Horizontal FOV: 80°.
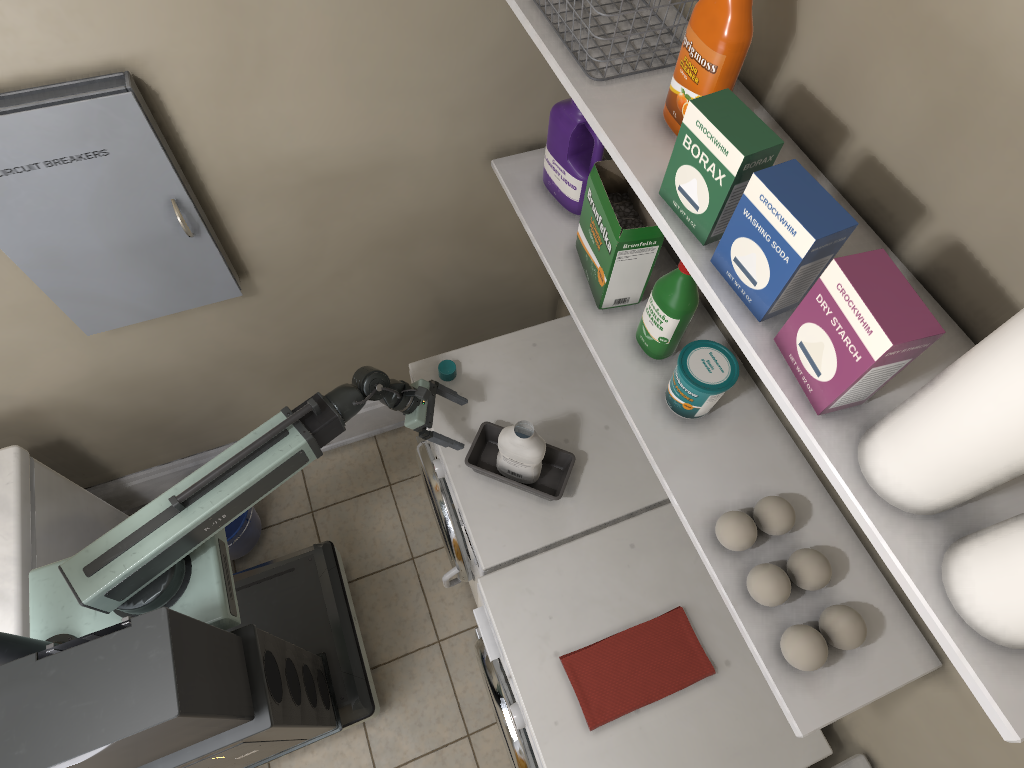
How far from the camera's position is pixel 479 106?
1403 millimetres

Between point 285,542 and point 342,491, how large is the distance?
0.271 metres

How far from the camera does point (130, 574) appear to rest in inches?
42.58

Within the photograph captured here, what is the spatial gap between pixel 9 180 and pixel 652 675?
1568 millimetres

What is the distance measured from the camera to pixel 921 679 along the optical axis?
1.048 meters

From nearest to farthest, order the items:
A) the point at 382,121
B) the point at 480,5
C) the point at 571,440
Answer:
1. the point at 480,5
2. the point at 382,121
3. the point at 571,440

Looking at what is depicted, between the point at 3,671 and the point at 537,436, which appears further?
the point at 537,436

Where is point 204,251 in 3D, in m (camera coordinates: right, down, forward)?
(-0.690, -0.297, 1.371)

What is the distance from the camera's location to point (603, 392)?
1.666 m

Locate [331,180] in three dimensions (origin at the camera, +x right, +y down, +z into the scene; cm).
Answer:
(-41.9, -47.3, 142.0)

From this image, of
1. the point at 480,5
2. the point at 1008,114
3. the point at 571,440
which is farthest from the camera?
the point at 571,440

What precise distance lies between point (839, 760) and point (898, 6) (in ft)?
4.831

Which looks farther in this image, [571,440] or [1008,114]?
[571,440]

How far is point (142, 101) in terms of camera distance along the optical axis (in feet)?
3.607

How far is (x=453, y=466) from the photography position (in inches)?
60.67

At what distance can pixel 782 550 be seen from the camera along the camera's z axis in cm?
106.6

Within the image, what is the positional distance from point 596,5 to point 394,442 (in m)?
1.777

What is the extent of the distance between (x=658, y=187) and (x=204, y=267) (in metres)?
1.059

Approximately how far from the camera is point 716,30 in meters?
0.790

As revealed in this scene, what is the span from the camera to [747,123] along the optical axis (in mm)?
729

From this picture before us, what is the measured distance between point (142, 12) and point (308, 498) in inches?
67.74

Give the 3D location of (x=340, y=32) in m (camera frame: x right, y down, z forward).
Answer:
(-0.323, -0.662, 1.151)

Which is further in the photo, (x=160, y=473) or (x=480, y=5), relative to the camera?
(x=160, y=473)
